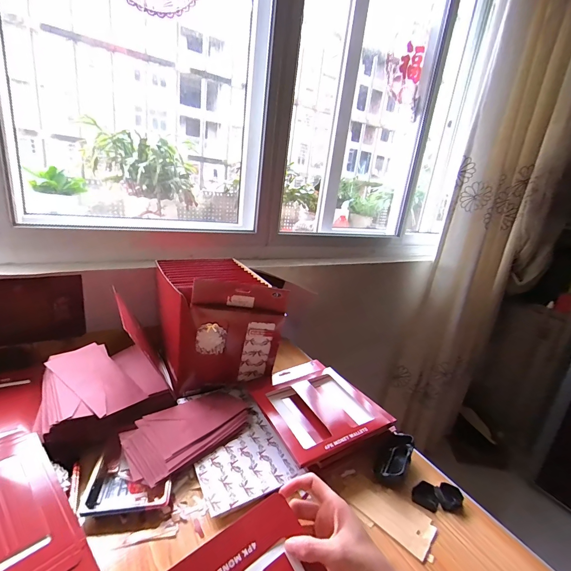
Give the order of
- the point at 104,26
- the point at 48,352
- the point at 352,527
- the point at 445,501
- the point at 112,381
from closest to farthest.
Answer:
the point at 352,527 → the point at 445,501 → the point at 112,381 → the point at 48,352 → the point at 104,26

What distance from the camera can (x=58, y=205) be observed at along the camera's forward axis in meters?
1.18

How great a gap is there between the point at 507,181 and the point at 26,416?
1.59 metres

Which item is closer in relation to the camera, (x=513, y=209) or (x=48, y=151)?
(x=48, y=151)

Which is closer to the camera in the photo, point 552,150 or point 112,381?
point 112,381

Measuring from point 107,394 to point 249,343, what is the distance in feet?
0.89

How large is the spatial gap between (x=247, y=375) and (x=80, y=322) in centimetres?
41.4

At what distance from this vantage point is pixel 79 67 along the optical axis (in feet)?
3.58

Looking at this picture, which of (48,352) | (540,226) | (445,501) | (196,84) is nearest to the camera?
(445,501)

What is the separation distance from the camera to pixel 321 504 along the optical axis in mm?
383

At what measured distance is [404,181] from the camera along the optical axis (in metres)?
1.27

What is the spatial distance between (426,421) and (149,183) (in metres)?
1.56

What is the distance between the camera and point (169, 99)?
48.65 inches

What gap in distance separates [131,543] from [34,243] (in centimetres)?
63.1

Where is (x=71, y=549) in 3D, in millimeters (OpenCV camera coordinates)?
(-253, 312, 372)

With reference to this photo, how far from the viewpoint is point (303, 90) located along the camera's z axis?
5.064 feet

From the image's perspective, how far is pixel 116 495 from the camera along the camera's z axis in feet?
1.50

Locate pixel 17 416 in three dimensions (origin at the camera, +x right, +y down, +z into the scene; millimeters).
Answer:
(-493, 241, 580)

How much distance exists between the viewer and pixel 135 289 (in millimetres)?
751

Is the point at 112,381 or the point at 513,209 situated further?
the point at 513,209

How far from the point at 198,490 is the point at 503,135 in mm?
1372

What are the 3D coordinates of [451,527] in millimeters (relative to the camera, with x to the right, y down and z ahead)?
(249, 363, 473)

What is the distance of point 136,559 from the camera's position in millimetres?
390
